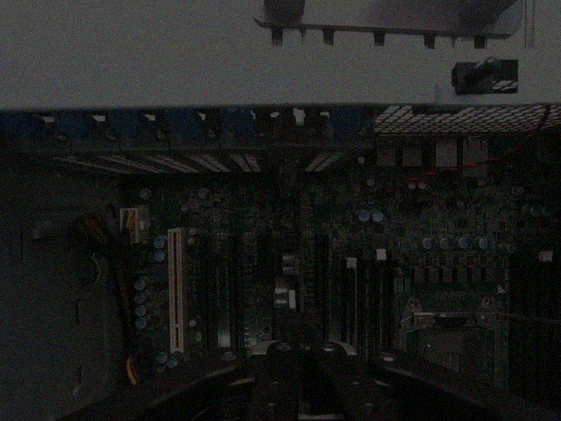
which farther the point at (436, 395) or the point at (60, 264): The point at (60, 264)
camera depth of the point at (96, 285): 21.2 centimeters
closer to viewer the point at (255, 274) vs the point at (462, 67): The point at (462, 67)
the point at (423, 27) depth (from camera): 26.3 centimeters
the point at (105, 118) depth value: 13.8 centimeters
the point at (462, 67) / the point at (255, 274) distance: 18.7 centimeters
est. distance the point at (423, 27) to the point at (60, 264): 29.5 centimeters
